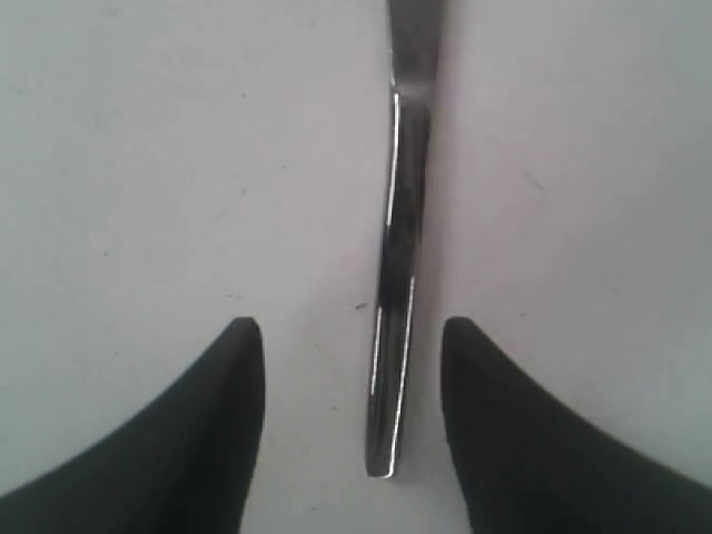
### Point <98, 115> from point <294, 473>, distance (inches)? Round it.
5 inches

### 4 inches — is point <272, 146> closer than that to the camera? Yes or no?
no

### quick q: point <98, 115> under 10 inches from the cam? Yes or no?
yes

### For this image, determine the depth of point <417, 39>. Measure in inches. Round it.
6 inches

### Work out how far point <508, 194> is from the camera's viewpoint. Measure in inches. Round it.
6 inches

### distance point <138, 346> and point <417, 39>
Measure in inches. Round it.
4 inches

